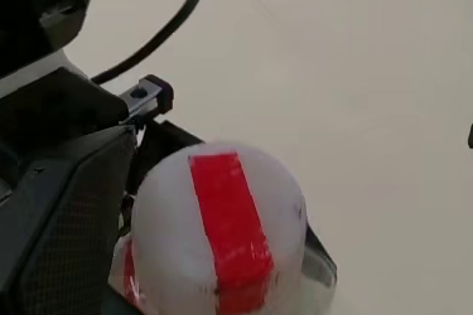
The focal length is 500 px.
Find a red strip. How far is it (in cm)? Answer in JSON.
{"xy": [232, 227], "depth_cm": 10.5}
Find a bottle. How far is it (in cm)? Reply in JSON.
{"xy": [216, 261], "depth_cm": 10.1}
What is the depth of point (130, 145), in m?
0.10
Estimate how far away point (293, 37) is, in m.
0.48
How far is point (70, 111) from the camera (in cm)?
15.7
